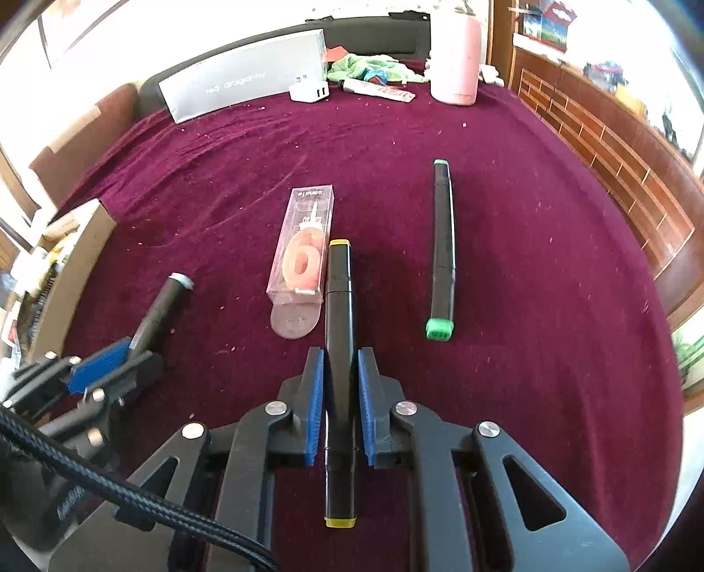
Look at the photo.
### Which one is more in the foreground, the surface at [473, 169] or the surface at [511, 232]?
the surface at [511, 232]

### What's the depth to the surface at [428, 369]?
119 mm

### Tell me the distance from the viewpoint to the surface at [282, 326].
138 mm

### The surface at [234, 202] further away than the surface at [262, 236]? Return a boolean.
true

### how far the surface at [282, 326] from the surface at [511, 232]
160 mm

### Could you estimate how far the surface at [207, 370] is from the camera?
130 mm

